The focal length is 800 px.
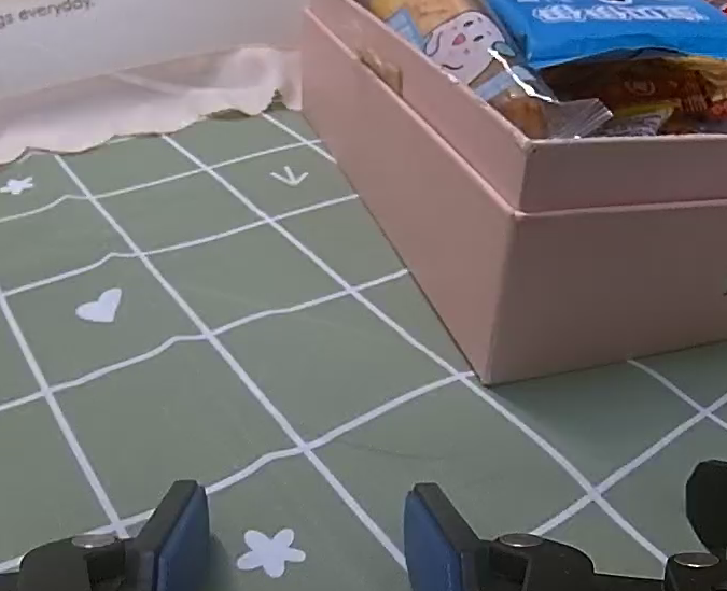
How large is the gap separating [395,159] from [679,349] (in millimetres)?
106

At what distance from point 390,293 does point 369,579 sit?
4.19 inches

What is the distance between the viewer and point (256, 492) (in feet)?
0.58

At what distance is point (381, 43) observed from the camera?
0.26 meters

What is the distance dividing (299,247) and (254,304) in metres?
0.04

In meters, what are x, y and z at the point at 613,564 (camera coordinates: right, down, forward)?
(0.056, 0.058, 0.164)

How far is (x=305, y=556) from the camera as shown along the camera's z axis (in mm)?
163

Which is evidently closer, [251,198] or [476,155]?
[476,155]

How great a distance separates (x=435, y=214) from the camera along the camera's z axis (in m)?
0.23

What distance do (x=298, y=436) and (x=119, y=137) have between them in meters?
0.20

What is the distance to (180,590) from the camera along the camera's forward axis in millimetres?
110

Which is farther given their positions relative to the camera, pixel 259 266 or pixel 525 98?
pixel 259 266

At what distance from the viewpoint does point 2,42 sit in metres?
0.32

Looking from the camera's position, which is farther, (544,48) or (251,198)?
(251,198)

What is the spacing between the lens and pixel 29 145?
1.060ft

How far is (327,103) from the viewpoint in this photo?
317 mm

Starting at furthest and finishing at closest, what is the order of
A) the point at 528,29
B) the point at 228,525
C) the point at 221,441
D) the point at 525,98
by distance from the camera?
the point at 528,29 → the point at 525,98 → the point at 221,441 → the point at 228,525

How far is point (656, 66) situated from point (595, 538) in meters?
0.20

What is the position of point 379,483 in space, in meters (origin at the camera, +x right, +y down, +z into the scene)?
(0.004, 0.043, 0.181)

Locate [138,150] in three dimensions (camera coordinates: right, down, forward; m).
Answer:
(-0.094, -0.062, 0.327)

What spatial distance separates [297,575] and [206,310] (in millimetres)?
98

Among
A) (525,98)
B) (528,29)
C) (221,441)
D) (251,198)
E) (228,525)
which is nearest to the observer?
(228,525)

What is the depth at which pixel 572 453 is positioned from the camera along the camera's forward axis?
0.630ft
